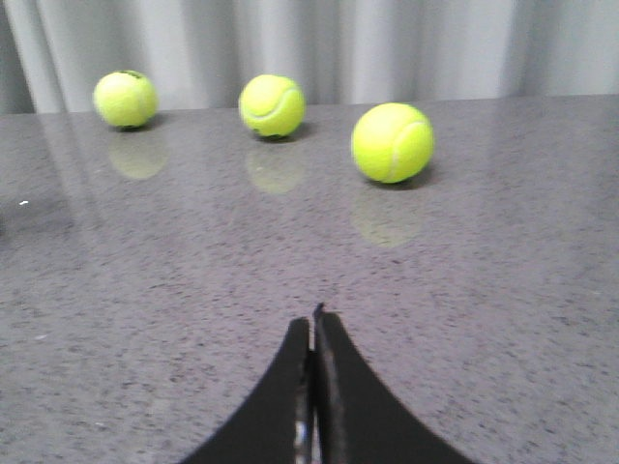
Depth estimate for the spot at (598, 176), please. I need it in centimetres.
Close to 40.7 centimetres.
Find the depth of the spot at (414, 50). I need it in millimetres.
Close to 601 millimetres.
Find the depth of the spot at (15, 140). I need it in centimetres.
About 55.4 centimetres from the camera.
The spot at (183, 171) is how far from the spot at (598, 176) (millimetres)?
It comes to 368 millimetres.
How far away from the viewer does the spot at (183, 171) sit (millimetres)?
About 456 millimetres.
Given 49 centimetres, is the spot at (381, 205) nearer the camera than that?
yes
